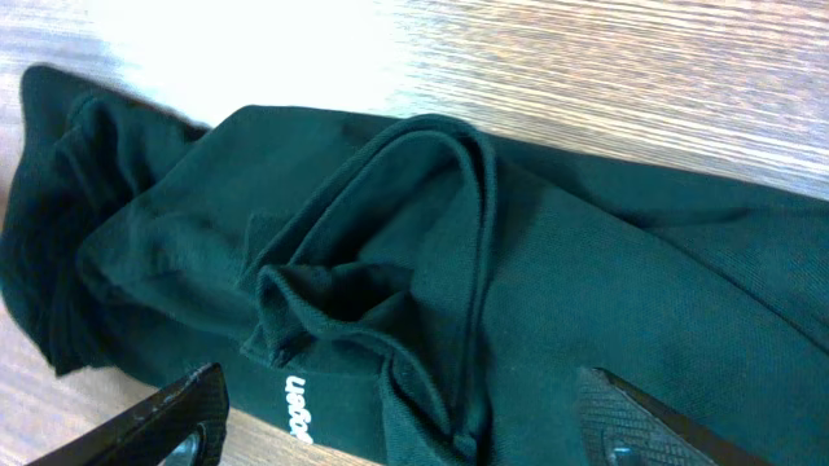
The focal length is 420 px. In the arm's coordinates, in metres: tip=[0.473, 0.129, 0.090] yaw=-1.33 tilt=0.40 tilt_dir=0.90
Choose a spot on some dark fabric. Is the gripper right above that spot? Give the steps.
Dark fabric: at (419, 263)
Going straight down, the gripper lands at: (454, 305)
Offset right in the image: about -0.015 m
Offset up in the image: about 0.015 m
Image right, in the arm's axes = (cos(yaw), sin(yaw)) = (cos(-1.33), sin(-1.33)) = (0.238, -0.971)
Image up, in the arm's axes = (-sin(yaw), cos(yaw)) = (0.971, 0.238)
Move = offset right * image right + offset up * image up = -0.015 * (0.238, -0.971) + 0.015 * (0.971, 0.238) = (0.011, 0.018) m
Target = tip + move = (0.473, 0.129) + (0.011, 0.018) = (0.484, 0.147) m
Length of the move = sqrt(0.011^2 + 0.018^2) = 0.021 m
Lined up (within 0.02 m)? 0.021 >= 0.02, so no
